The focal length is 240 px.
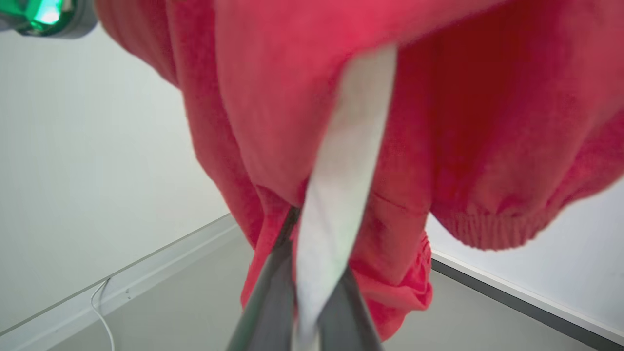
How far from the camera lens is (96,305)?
581mm

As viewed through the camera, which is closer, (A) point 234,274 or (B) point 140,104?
(B) point 140,104

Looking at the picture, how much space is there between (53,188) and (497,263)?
1023mm

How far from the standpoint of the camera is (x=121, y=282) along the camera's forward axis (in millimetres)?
620

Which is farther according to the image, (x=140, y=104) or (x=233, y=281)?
(x=233, y=281)

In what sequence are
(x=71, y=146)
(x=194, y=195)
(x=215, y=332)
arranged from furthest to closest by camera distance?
(x=194, y=195) > (x=215, y=332) > (x=71, y=146)

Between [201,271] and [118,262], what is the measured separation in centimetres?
22.2

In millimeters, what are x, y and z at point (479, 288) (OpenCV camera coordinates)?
(447, 247, 615)

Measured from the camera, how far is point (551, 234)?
18.26 inches

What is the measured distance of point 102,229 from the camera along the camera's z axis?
0.56 metres

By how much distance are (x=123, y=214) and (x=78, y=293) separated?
0.22 m

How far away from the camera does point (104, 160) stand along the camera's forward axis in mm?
524

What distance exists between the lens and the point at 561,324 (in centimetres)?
49.4

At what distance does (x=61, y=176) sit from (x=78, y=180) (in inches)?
1.16

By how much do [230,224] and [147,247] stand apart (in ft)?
0.81

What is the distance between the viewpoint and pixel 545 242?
478 millimetres

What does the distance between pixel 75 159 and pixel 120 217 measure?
16.3cm

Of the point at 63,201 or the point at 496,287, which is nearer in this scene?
the point at 63,201

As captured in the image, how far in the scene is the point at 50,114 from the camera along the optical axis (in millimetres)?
431

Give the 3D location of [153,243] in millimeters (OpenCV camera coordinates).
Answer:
(-445, 134, 657)

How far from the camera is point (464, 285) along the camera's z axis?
62.7 centimetres

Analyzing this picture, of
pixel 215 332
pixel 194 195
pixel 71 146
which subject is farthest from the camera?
pixel 194 195

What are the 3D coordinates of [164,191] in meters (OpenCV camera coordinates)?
(-0.402, -0.010, 0.638)
